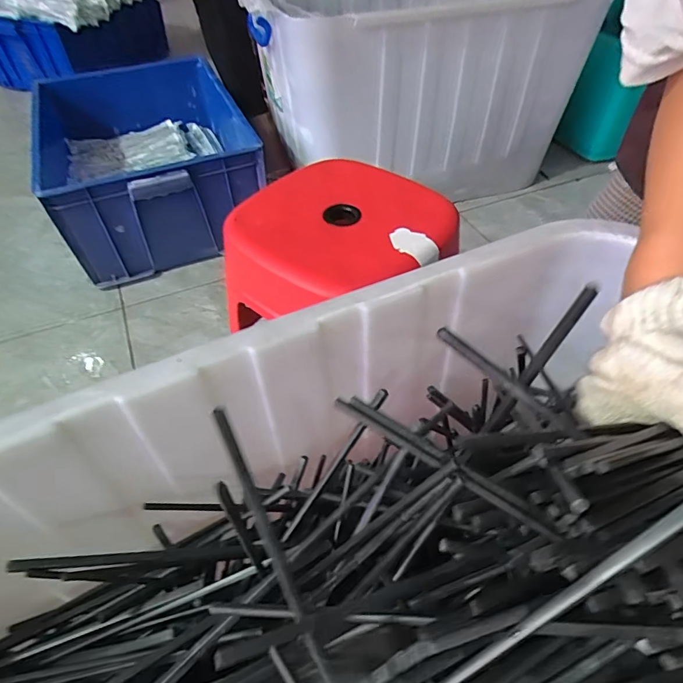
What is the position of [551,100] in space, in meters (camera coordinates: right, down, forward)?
(0.451, -0.516, 0.993)

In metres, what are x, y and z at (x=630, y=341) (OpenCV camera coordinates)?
(0.158, 0.000, 0.252)

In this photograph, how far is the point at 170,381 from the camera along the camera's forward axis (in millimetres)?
283

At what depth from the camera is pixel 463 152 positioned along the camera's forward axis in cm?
99.6

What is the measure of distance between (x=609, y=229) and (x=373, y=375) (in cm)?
22.4

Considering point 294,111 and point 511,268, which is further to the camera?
point 294,111

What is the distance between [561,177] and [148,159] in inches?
41.07

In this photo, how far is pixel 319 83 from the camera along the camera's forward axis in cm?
84.1

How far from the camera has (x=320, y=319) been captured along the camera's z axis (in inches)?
12.32

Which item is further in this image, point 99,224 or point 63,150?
point 63,150

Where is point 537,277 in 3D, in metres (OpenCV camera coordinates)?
(0.162, -0.053, 0.382)

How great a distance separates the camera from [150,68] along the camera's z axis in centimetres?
110.9

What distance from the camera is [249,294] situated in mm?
581

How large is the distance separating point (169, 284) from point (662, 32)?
88.6 cm

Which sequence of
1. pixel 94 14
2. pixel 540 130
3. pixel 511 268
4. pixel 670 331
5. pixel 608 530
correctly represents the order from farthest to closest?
pixel 94 14 > pixel 540 130 > pixel 511 268 > pixel 670 331 > pixel 608 530

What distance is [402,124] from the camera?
36.36 inches

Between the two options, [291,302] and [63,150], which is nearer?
[291,302]

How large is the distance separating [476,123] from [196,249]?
2.090ft

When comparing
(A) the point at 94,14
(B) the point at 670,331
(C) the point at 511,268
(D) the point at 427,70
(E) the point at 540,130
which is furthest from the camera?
(A) the point at 94,14

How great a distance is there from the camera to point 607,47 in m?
1.053

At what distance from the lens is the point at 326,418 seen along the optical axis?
0.382 m

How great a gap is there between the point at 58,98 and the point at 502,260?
3.841ft

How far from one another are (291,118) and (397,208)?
0.510 meters
